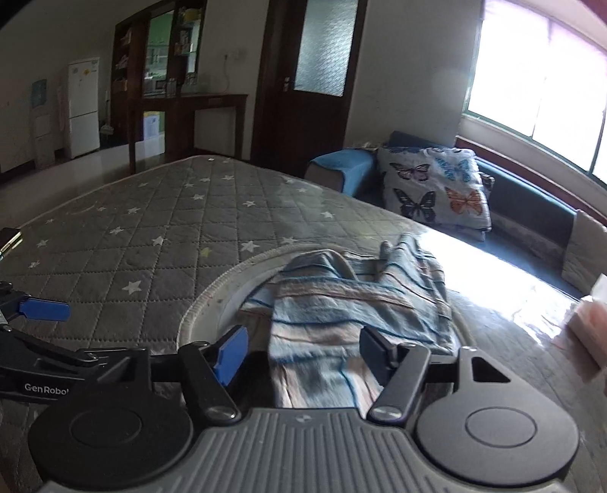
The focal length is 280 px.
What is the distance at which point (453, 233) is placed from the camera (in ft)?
4.230

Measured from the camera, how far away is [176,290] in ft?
0.930

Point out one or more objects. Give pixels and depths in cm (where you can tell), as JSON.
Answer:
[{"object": "striped garment", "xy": [353, 303], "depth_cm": 24.8}, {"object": "round glass turntable", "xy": [212, 299]}]

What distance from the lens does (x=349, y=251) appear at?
39.5 centimetres

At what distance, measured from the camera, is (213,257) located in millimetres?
343

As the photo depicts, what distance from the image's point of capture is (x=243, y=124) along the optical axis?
89.96 inches

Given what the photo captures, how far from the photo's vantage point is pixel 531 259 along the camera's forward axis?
49.85 inches

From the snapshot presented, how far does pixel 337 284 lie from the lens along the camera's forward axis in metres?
0.266

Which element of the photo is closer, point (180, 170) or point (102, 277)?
point (102, 277)

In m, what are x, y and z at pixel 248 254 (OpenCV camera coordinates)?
(-0.070, -0.012, 0.357)

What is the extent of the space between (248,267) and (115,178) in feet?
8.986

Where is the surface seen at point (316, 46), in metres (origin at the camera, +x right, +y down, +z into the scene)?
(0.114, -1.895, 1.921)

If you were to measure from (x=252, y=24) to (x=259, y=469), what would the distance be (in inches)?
108.30

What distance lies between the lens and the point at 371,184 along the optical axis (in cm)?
147.5

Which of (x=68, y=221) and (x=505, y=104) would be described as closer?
(x=68, y=221)

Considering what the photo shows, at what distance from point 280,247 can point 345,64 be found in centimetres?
225.2

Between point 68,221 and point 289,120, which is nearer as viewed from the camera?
point 68,221

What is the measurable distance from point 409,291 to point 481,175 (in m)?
1.541
